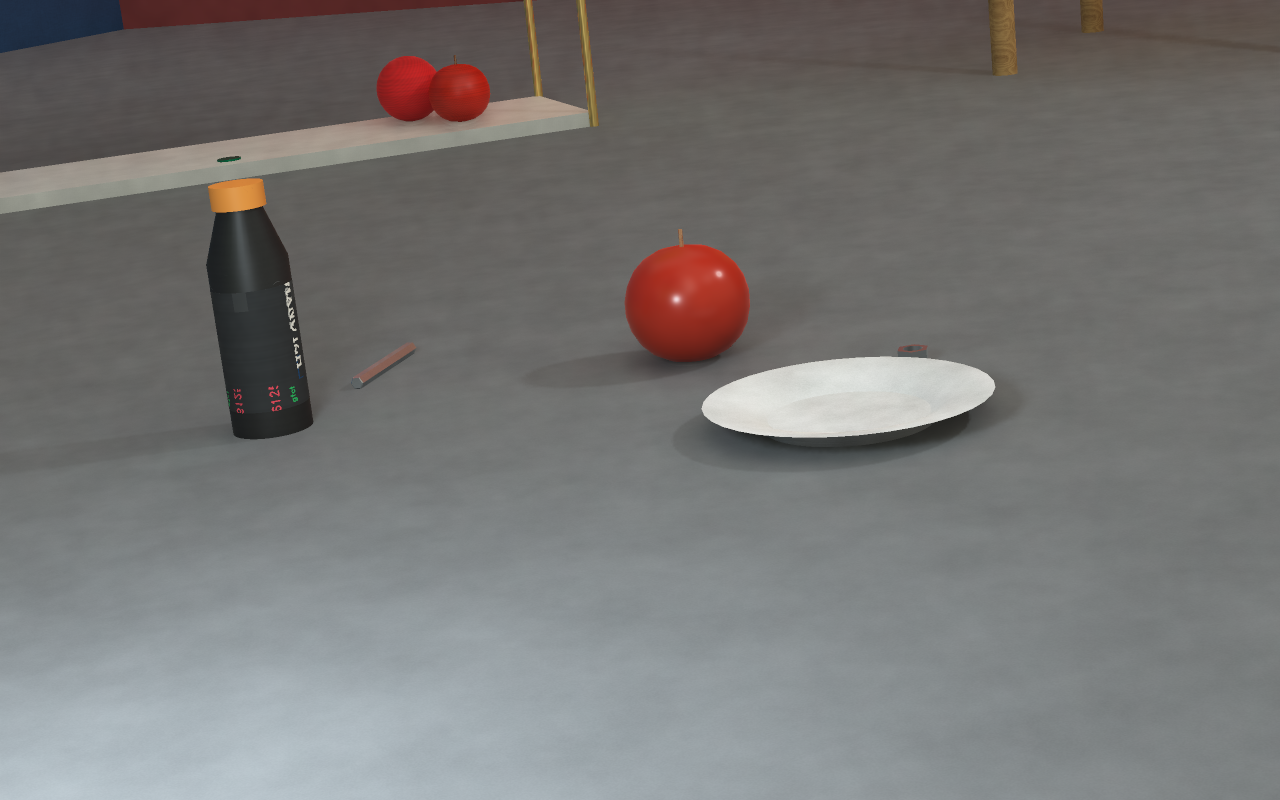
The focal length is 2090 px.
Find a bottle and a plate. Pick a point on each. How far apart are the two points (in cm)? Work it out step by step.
Bottle: at (255, 315), depth ≈ 114.0 cm
Plate: at (848, 400), depth ≈ 109.3 cm
Gap in the image plane ≈ 32.2 cm
Depth gap = 114.0 - 109.3 = 4.7 cm
Straight-line distance = sqrt(gap in the image plane^2 + depth gap^2) = sqrt(32.2^2 + 4.7^2) = 32.5 cm
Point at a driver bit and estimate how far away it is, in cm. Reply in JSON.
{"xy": [383, 365], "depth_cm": 127.4}
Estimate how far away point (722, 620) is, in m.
0.819
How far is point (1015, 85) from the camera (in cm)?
225.5
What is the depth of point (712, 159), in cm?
197.2
